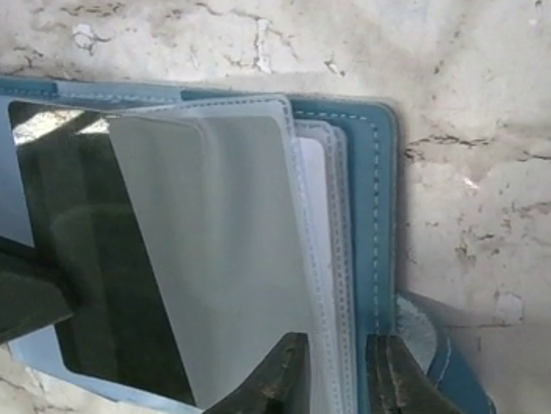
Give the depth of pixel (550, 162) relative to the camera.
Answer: About 12.5 cm
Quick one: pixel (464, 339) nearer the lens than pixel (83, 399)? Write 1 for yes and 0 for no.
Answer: 1
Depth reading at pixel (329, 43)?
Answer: About 14.7 cm
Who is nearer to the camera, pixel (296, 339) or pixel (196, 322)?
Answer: Pixel (296, 339)
